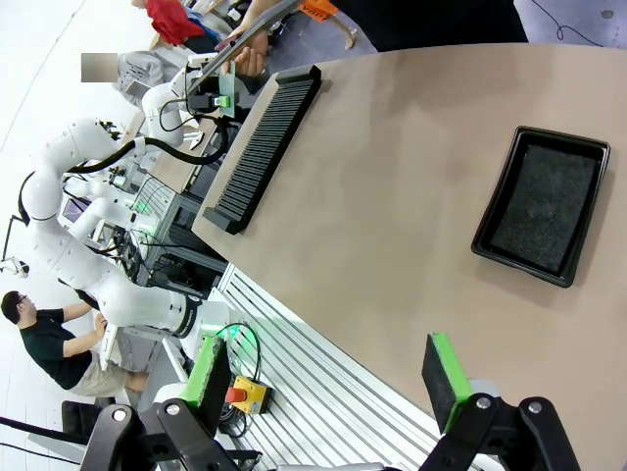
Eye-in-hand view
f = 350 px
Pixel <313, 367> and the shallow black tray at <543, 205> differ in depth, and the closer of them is the shallow black tray at <543, 205>.
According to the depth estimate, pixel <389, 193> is 0.575m from the camera.
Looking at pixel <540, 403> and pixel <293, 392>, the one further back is pixel <293, 392>.
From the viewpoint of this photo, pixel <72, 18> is 2.955m away.
